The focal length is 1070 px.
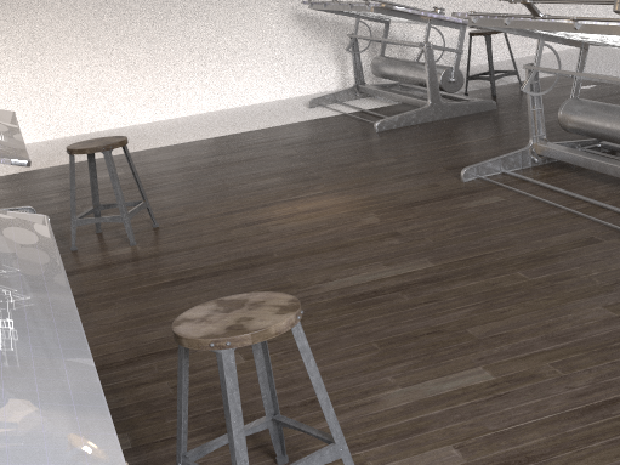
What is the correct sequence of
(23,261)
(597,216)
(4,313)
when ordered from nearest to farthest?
(4,313)
(23,261)
(597,216)

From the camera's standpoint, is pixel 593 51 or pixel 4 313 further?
pixel 593 51

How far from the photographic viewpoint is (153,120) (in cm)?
998

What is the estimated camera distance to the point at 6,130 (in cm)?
560

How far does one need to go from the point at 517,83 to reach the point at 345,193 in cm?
369

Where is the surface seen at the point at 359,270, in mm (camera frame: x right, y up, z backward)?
(214, -160, -4586)

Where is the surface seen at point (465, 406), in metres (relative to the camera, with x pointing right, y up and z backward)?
(0.46, -0.51, -3.13)

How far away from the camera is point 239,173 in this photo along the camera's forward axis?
7.03 meters

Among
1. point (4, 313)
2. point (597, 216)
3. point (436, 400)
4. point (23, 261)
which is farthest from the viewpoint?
point (597, 216)

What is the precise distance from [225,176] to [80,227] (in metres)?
1.16

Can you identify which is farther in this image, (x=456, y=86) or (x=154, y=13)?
(x=154, y=13)

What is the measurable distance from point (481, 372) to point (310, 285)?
1.27m

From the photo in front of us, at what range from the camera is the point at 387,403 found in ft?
10.6

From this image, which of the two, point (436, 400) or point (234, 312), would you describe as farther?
point (436, 400)

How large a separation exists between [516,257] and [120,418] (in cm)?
181

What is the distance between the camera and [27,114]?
966 cm

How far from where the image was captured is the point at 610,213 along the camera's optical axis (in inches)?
191

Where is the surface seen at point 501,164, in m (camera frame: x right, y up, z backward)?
(1.07, 0.38, -5.93)

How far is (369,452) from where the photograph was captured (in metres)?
2.95

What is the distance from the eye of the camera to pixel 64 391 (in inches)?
76.9

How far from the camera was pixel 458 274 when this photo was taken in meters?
4.32

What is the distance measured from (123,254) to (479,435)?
114 inches

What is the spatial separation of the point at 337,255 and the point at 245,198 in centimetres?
152
